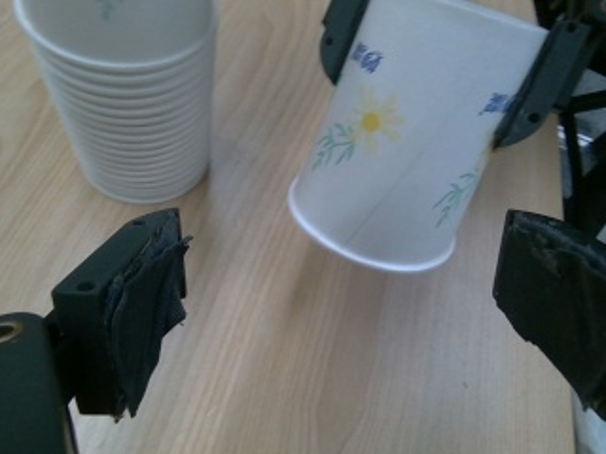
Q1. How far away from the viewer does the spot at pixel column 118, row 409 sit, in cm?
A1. 7.1 cm.

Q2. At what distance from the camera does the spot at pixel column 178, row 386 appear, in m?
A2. 0.186 m.

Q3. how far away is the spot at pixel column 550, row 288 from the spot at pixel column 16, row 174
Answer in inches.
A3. 9.7 in.

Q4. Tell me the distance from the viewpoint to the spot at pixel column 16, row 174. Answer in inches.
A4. 8.5 in.

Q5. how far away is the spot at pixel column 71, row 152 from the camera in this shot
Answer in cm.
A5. 22.9 cm.

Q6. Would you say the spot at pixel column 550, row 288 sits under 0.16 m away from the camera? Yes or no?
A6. Yes.

